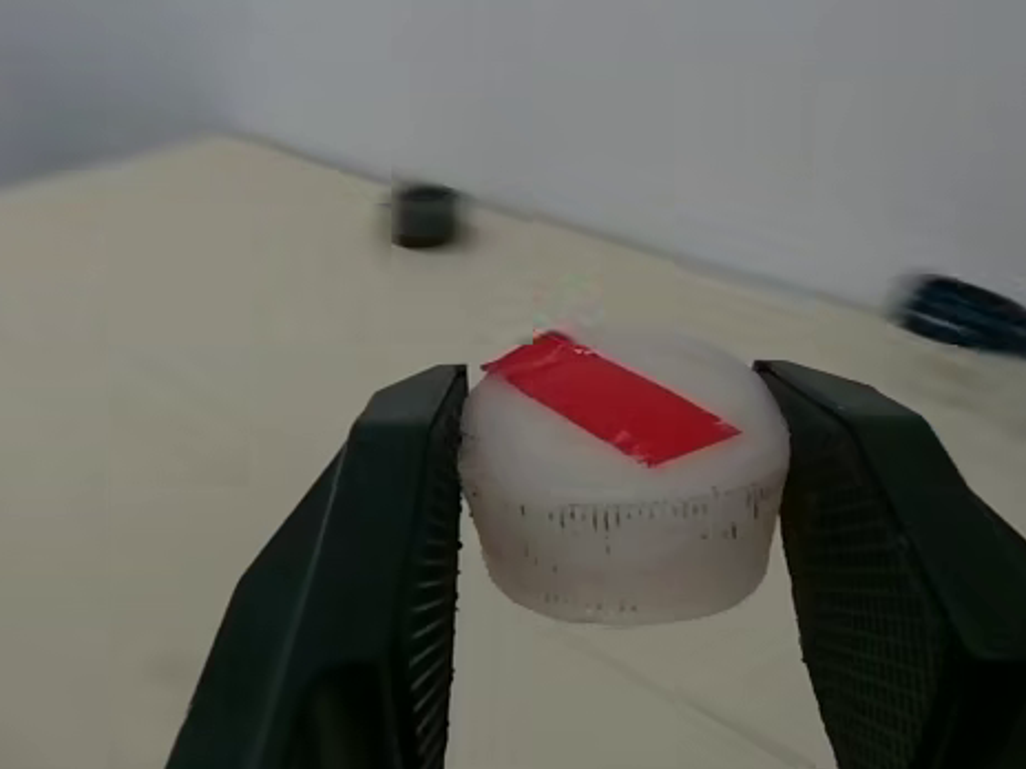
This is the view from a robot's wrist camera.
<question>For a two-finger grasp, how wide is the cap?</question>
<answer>31 mm</answer>
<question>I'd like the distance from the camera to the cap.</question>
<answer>82 mm</answer>
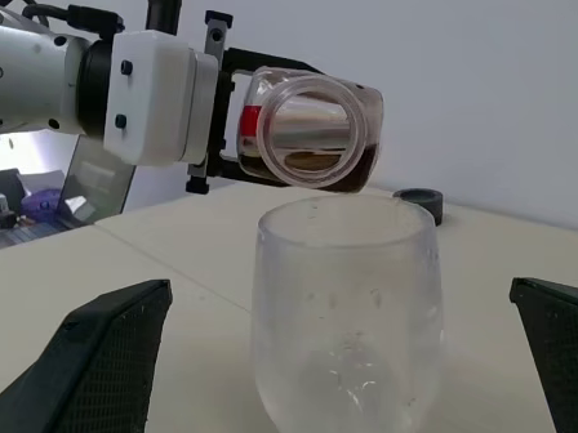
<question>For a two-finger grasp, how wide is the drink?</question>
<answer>53 mm</answer>
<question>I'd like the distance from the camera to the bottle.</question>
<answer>187 mm</answer>
